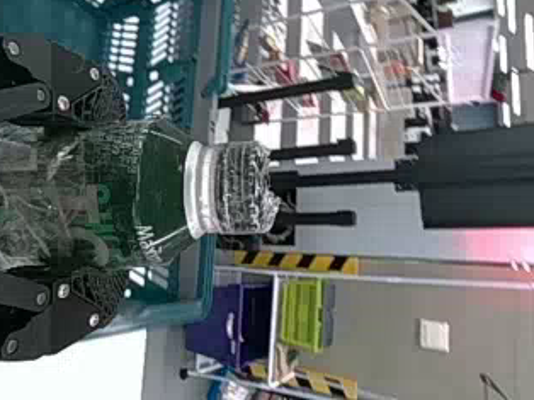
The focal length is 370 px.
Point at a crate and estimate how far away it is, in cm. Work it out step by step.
Position in the image: (308, 295)
Opposite edges: (307, 280), (307, 349)
Size in the image = 349 − 280 = 69 px
True size ≈ 32.1 cm
Distance = focal length × true size ÷ size in the image = 370 × 32.1 ÷ 69 = 172.1 cm
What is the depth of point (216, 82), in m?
0.44
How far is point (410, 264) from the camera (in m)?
1.87
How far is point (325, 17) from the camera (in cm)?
401.4
